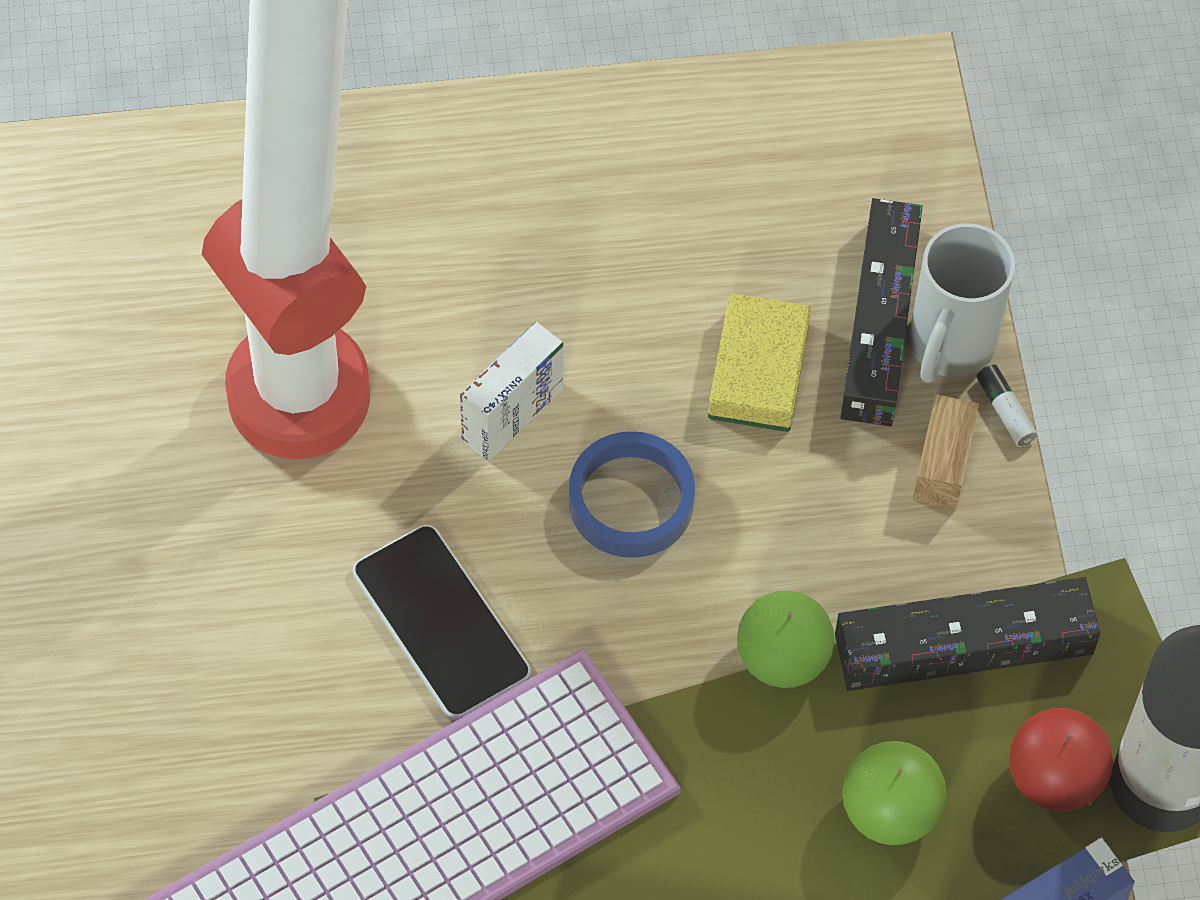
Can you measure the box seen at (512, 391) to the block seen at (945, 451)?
~1.1 feet
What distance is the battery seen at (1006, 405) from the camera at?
~8.7 feet
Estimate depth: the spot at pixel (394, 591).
~8.5 feet
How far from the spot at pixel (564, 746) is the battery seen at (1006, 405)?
~1.4 feet
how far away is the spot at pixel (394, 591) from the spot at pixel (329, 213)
~1.0 feet
